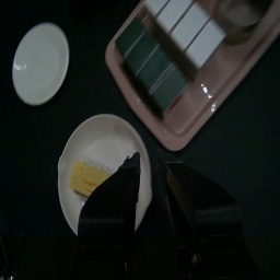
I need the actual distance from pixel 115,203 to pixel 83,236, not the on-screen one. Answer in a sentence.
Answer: It comes to 1.7 centimeters.
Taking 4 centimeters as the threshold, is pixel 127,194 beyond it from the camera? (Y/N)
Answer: Y
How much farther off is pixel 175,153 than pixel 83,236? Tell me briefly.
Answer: Approximately 15.8 centimeters.
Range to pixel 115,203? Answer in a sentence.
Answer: That's 7.9 centimeters.
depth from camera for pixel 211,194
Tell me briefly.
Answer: 8.0 centimeters from the camera.
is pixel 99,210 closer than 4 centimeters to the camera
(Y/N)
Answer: N
